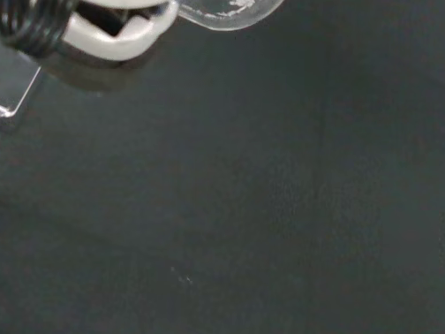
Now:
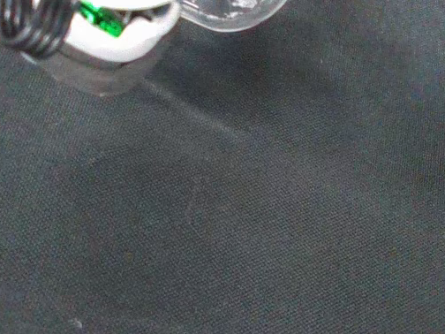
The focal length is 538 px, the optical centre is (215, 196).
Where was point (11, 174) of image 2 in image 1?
[150, 214]
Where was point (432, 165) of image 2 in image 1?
[292, 227]
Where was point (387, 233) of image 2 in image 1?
[276, 249]
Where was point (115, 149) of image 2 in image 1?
[183, 209]
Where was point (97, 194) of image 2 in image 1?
[178, 224]
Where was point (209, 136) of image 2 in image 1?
[215, 208]
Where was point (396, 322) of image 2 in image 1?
[279, 279]
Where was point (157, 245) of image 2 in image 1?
[199, 244]
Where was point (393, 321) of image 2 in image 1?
[278, 279]
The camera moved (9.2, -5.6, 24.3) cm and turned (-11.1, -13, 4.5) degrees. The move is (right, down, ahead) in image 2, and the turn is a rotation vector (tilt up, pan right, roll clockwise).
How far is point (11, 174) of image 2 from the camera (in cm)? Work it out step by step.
In image 1: (150, 214)
Lens distortion: small
Without the rotation = (150, 214) rotated by (11.1, 13, -4.5) degrees = (270, 109)
Shift in x = 270 - 11 = 259 px
Pixels from centre = 270 - 215 = 55 px
Depth = (focal length · move right - pixels from centre · move ahead) / shift = (538 · 9.2 - 55 · 24.3) / 259 = (4949.6 - 1336.5) / 259 = 3613.1 / 259 = 14.0 cm
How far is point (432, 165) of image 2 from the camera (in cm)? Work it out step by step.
In image 1: (292, 227)
Lens distortion: small
Without the rotation = (292, 227) rotated by (11.1, 13, -4.5) degrees = (423, 109)
Shift in y = 109 - 165 = -56 px
Pixels from centre = 109 - 196 = -87 px
Depth = (focal length · move down - pixels from centre · move ahead) / shift = (538 · (-5.6) - (-87) · 24.3) / (-56) = (-3012.8 - (-2114.1)) / (-56) = -898.7 / (-56) = 16.0 cm
